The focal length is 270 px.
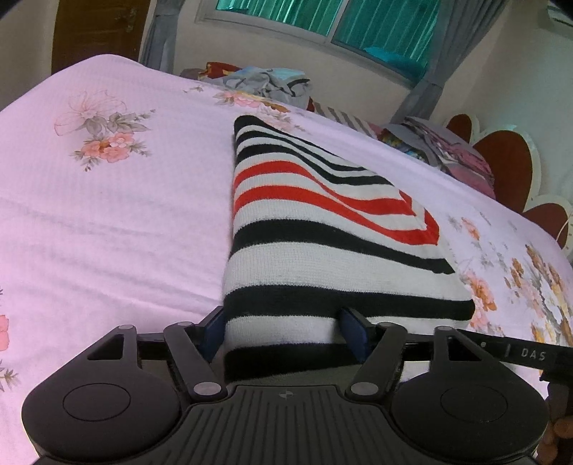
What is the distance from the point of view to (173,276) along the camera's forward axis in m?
0.13

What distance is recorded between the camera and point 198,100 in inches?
10.71

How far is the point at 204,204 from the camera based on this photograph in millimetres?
167

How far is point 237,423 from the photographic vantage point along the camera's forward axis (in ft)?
0.16

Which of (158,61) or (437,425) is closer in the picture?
(437,425)

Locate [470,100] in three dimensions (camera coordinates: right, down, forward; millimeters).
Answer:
(1379, -1120, 1444)

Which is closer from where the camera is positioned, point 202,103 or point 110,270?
point 110,270

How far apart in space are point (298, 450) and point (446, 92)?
220.1 centimetres

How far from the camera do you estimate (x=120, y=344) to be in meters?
0.08

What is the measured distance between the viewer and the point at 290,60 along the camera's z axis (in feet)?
4.29

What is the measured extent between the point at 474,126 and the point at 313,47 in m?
1.19

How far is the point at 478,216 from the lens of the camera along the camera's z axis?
415 millimetres

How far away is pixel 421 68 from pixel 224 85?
1.44m

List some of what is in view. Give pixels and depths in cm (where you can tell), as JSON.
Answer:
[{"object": "bed sheet", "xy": [118, 222], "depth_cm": 13.1}, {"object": "window", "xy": [322, 21]}, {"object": "black strap", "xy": [519, 352]}, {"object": "striped garment", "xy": [322, 229]}]

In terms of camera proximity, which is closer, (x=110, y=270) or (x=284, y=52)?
(x=110, y=270)

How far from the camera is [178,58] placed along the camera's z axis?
1153 mm

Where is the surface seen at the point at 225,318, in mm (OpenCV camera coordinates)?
(-30, 34, 125)

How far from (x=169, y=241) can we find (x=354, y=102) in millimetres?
1780
